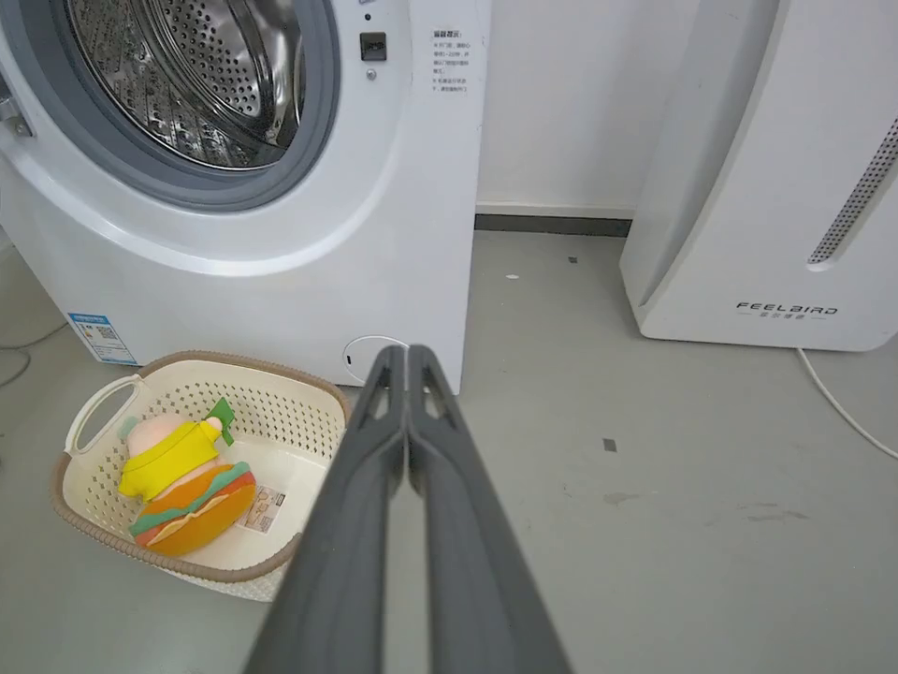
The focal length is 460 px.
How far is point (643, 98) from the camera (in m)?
0.815
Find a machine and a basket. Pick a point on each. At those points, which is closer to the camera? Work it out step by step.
Machine: pixel (27, 132), depth ≈ 50.7 cm
Basket: pixel (289, 405), depth ≈ 60.5 cm
Comparison: 50.7 < 60.5
Closer: machine
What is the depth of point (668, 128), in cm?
68.6
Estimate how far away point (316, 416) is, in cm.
59.1
